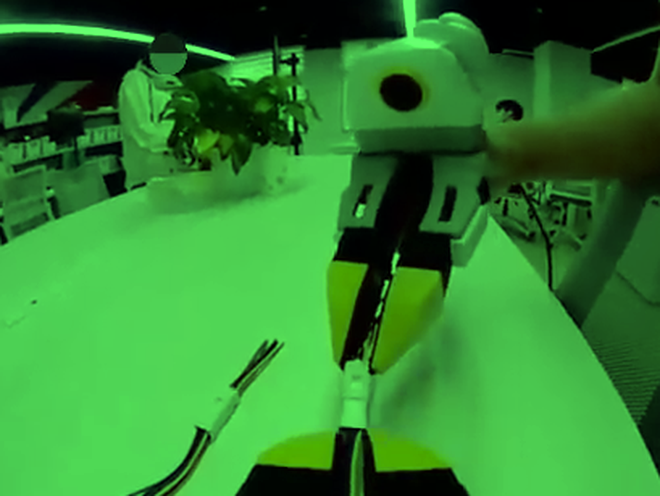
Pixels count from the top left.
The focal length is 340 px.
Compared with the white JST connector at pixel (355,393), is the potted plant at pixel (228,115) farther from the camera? Yes
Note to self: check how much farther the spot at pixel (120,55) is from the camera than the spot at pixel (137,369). Approx. 3917 mm
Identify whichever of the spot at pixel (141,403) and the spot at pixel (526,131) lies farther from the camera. The spot at pixel (526,131)
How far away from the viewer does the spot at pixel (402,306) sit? Approx. 138 mm
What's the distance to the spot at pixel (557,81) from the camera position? Approx. 3672 mm
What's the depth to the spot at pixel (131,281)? Approx. 360 mm
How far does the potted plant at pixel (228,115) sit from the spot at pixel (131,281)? Approx. 460 mm
